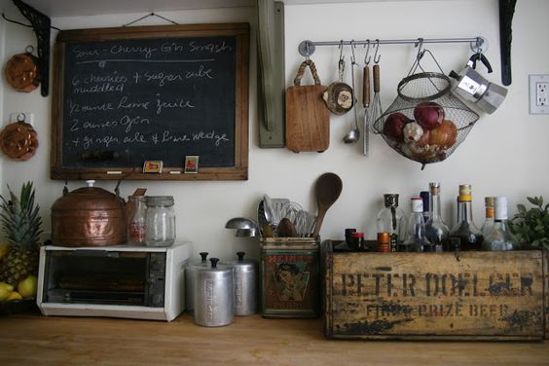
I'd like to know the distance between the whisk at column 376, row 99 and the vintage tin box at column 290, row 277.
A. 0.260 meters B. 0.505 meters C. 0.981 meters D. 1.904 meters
B
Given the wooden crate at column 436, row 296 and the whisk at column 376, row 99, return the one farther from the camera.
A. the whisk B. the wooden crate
A
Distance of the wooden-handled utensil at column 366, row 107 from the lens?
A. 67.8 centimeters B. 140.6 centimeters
B
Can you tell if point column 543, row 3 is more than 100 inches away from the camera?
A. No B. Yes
A
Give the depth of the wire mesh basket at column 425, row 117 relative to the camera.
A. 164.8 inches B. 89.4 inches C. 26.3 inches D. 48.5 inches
D
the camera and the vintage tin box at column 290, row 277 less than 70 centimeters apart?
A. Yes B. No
B
